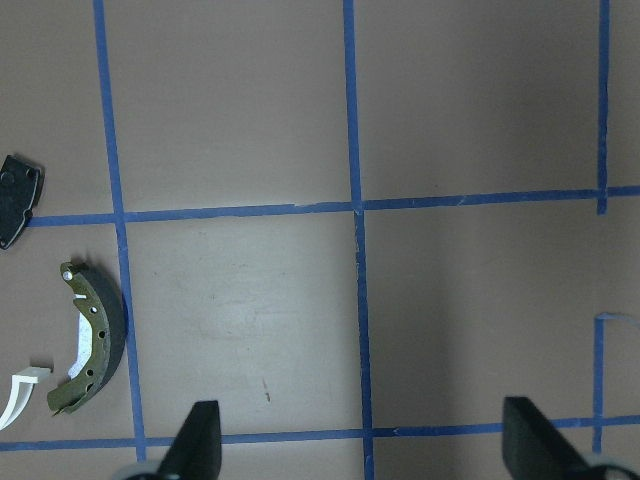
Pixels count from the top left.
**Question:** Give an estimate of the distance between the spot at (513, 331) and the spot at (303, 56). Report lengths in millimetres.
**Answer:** 347 mm

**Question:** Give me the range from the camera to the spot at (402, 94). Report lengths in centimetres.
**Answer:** 45.2 cm

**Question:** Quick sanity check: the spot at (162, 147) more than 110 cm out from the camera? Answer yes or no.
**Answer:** No

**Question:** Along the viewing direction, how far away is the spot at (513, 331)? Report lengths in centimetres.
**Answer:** 47.6 cm

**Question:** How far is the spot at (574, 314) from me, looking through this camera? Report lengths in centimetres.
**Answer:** 47.3 cm

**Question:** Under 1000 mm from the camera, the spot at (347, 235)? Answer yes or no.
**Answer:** Yes

